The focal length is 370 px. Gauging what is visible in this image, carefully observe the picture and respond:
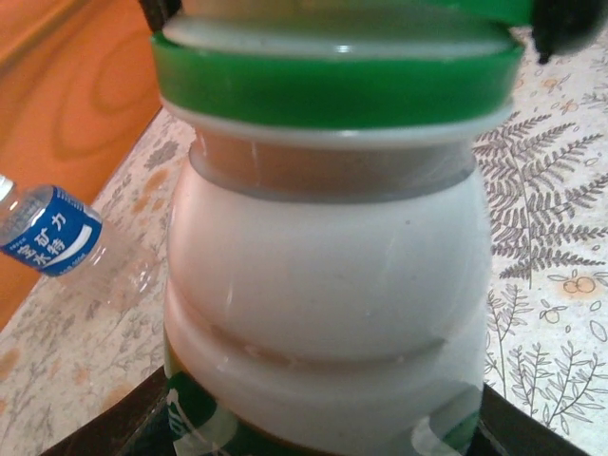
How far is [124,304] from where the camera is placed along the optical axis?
34.9 cm

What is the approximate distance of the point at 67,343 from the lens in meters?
0.36

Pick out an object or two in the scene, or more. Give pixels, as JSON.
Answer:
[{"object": "white bottle", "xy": [332, 286]}]

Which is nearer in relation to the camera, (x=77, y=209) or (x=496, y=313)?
(x=496, y=313)

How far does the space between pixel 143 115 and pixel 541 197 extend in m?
0.65

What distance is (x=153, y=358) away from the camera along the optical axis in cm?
29.7

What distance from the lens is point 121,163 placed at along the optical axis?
57.9 centimetres

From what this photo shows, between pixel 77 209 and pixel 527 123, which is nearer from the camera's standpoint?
pixel 527 123

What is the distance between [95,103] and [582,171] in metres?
0.65

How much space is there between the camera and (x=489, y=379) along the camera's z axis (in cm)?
18.3

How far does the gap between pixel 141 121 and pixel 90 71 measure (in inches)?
4.20

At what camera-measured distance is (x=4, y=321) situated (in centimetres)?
47.9

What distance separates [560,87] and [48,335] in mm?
520

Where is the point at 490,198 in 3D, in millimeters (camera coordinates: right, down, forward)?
(123, -19, 244)

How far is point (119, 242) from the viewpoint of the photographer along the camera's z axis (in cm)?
33.3

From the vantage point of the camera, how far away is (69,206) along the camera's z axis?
11.42 inches

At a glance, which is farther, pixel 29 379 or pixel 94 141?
pixel 94 141

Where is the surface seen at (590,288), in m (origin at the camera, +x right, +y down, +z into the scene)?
(0.145, 0.031, 0.186)
